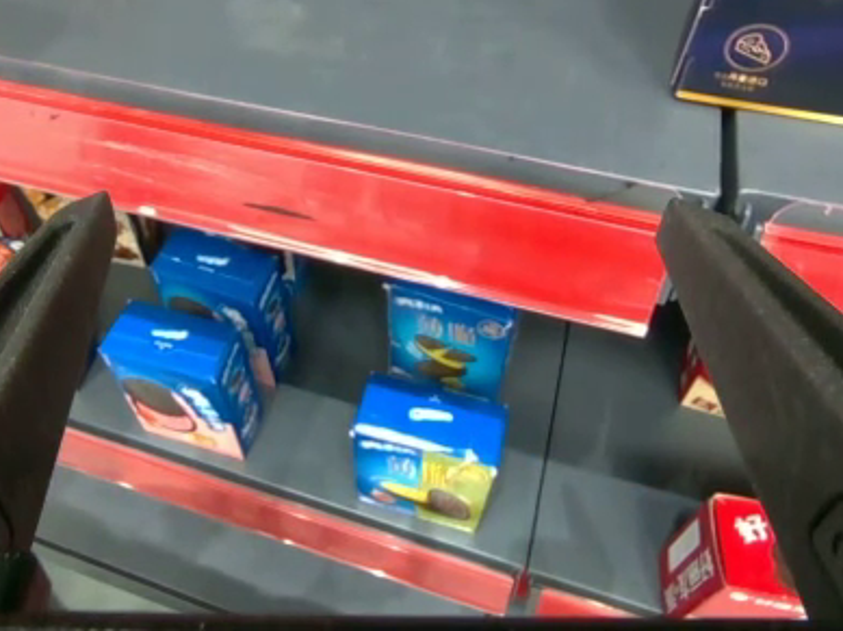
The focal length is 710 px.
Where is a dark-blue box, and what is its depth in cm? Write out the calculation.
Position in the image: (428, 432)
Edge pixels: (351, 434), (496, 470)
Size in the image = sqrt((496 - 351)^2 + (470 - 434)^2) = 149 px
Physical size ≈ 10.3 cm
Depth = focal length * physical size / size in the image = 710 * 10.3 / 149 = 49.1 cm
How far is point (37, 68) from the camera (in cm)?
28.6
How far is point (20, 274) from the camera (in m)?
0.095
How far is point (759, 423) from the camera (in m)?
0.092
